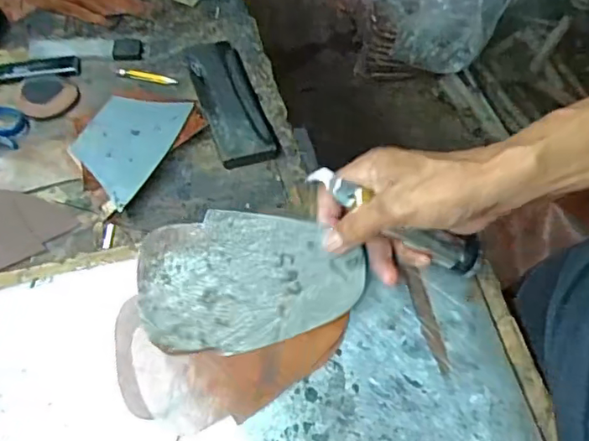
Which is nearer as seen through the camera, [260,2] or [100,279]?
[100,279]

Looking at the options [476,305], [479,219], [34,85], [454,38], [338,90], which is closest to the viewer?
[479,219]

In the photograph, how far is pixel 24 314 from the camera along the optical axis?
1.369 feet

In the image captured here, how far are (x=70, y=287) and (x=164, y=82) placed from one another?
23.7cm

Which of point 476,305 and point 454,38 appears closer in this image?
point 476,305

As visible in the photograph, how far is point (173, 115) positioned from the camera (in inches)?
20.52

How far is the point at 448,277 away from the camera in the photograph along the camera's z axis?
432mm

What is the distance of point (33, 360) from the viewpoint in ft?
1.324

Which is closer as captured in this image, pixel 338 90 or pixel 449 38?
pixel 449 38

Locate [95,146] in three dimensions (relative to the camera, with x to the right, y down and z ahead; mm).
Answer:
(-176, -65, 491)

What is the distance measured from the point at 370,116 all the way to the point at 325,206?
51.81 inches

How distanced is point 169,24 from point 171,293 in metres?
0.350

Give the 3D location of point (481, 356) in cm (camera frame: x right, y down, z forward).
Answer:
(13.7, 10.0, 40.9)

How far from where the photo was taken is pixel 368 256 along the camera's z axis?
412 millimetres

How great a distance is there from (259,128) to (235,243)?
0.165 m

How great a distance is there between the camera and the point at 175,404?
39.3cm

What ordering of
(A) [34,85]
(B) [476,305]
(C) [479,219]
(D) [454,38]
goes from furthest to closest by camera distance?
(D) [454,38] > (A) [34,85] > (B) [476,305] > (C) [479,219]

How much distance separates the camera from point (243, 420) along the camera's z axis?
0.391m

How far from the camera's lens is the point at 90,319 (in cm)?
41.6

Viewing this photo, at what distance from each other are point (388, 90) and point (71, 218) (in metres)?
1.361

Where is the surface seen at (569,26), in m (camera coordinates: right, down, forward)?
(0.771, -0.545, 1.564)

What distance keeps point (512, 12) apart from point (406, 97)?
0.377 meters

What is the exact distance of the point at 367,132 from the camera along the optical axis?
5.412ft
